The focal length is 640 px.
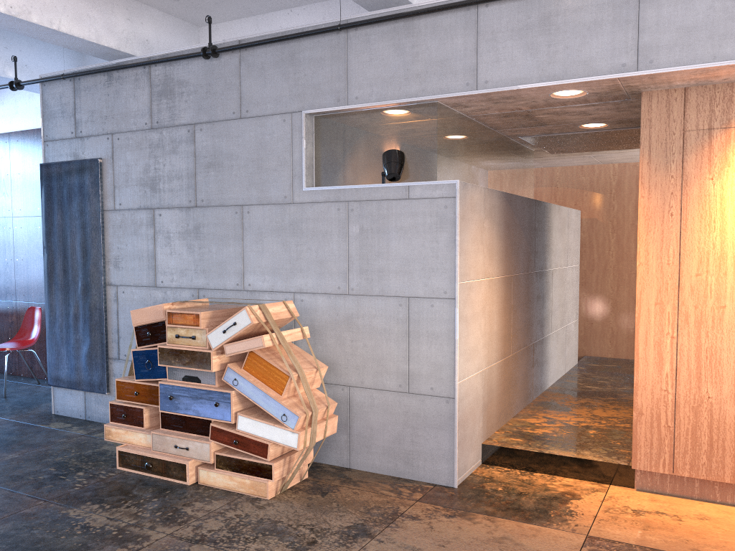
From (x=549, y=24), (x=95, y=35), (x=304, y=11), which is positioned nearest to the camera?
(x=549, y=24)

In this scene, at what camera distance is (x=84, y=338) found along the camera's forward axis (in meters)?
6.09

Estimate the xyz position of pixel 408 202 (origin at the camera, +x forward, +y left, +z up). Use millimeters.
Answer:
(4496, -100, 614)

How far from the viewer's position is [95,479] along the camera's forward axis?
4633mm

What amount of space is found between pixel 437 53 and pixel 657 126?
5.05ft

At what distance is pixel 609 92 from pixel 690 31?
2.25 ft

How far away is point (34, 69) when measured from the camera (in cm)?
693

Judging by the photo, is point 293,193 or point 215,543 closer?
point 215,543

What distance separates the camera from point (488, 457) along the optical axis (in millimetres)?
4924

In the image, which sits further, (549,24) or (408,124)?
(408,124)

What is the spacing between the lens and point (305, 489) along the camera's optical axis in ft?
14.5

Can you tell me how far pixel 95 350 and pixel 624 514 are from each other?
482 cm

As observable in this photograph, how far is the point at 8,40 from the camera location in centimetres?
667

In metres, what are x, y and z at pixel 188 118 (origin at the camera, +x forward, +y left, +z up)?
(5.38, 1.75, 1.45)

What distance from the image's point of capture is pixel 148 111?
5584 mm

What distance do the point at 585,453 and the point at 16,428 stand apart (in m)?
5.08

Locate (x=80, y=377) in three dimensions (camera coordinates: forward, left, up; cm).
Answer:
(617, 305, -85)

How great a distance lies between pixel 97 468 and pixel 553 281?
4712mm

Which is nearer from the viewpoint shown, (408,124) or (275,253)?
(408,124)

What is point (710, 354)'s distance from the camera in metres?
4.12

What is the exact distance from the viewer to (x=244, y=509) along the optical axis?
4.10 m

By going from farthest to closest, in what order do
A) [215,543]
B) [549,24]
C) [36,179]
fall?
1. [36,179]
2. [549,24]
3. [215,543]

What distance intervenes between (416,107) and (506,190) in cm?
172
